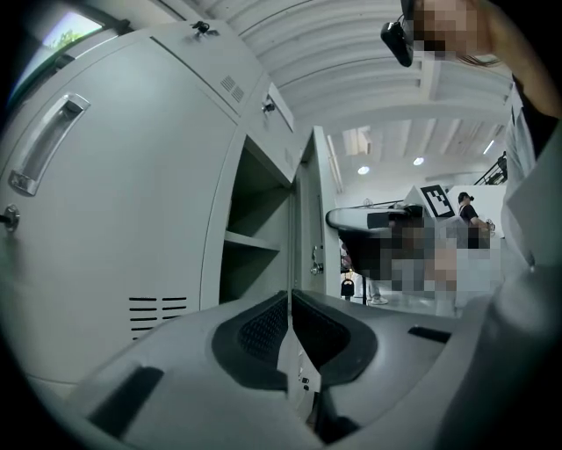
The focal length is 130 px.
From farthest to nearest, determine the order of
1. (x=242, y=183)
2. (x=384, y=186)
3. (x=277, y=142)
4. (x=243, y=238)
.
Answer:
(x=384, y=186) > (x=242, y=183) > (x=277, y=142) > (x=243, y=238)

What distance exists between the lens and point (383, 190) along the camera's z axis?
519.0 cm

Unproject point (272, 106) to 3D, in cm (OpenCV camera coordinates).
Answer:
(-3.7, -35.7, 32.2)

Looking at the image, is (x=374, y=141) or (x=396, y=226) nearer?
(x=396, y=226)

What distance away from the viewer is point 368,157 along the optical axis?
14.842 feet

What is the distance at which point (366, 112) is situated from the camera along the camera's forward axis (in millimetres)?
1105

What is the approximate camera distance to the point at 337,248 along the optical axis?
0.566ft

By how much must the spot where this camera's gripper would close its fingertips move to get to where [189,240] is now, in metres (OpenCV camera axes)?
(-0.126, -0.034, 0.033)

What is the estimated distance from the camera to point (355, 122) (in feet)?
4.142

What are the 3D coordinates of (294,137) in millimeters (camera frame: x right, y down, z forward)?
(45, -409, 556)

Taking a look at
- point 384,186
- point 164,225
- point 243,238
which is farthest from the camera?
point 384,186

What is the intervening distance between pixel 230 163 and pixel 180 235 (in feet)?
0.490

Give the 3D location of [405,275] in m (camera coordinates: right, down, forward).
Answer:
(0.148, 0.062, 0.125)

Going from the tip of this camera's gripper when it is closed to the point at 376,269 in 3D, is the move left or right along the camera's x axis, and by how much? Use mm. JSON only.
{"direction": "right", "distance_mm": 132}

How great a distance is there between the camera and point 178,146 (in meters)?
0.133

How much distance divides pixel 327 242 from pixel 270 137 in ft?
1.172

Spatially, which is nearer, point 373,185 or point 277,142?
point 277,142

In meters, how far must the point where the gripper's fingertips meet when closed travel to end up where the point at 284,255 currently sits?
0.325

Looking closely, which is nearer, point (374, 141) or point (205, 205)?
point (205, 205)

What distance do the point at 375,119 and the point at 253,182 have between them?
1.780 metres

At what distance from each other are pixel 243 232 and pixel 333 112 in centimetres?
176.4

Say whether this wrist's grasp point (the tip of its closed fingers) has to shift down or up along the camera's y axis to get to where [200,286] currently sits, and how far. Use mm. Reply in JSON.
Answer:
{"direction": "down", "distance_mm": 27}

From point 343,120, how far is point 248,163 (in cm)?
162.8

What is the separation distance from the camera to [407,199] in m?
0.156

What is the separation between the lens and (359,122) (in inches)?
49.16

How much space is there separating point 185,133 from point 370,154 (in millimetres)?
5982

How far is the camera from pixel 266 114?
1.141ft
